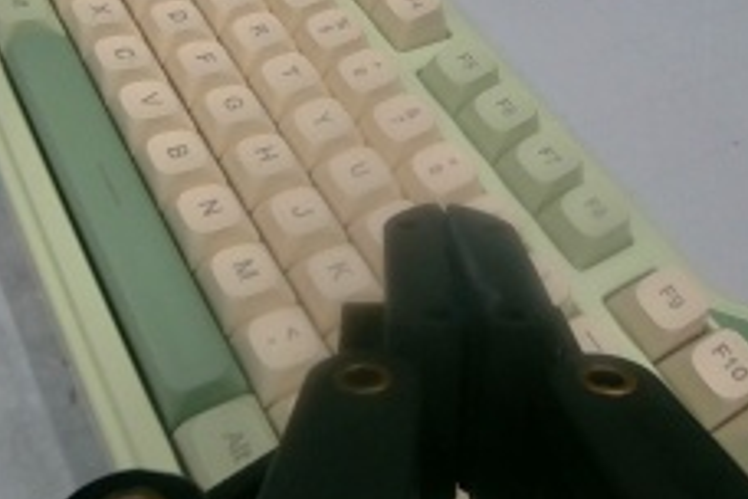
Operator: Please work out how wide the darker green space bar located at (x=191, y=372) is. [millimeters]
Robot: 16
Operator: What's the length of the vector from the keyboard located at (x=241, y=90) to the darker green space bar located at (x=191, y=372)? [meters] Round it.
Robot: 0.08
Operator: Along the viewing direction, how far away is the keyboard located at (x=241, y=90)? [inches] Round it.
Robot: 7
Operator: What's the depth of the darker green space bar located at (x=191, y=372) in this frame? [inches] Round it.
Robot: 6
